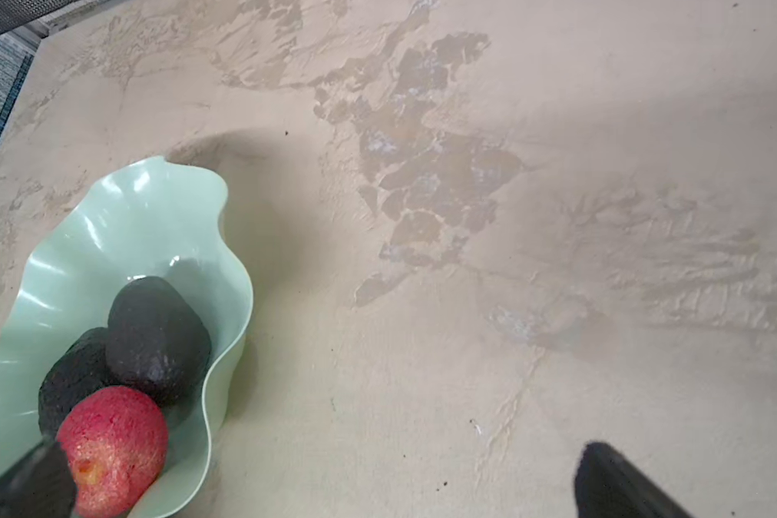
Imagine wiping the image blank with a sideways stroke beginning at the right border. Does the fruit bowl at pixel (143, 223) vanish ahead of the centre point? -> No.
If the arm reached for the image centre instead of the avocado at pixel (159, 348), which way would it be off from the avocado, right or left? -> Right.
